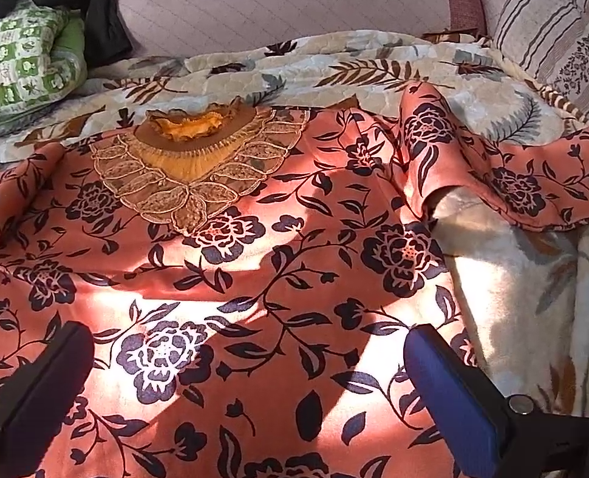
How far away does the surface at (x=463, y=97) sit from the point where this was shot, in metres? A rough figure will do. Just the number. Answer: 0.46
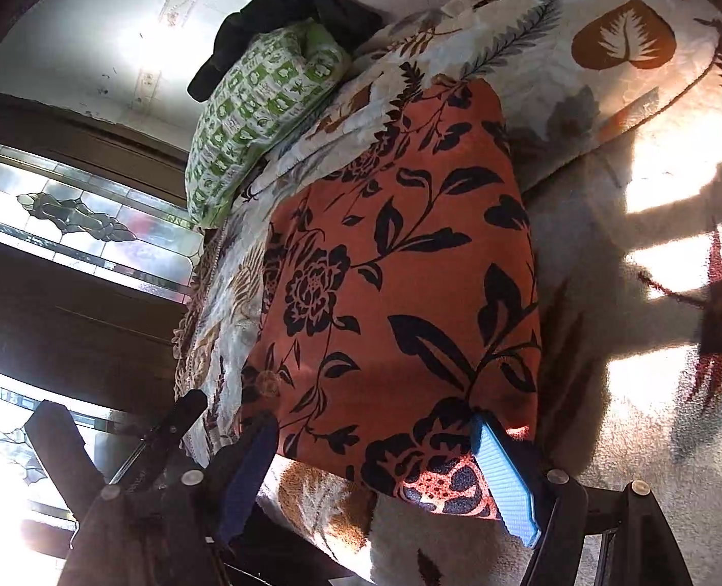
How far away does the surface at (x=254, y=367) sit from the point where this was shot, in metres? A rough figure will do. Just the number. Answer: 0.25
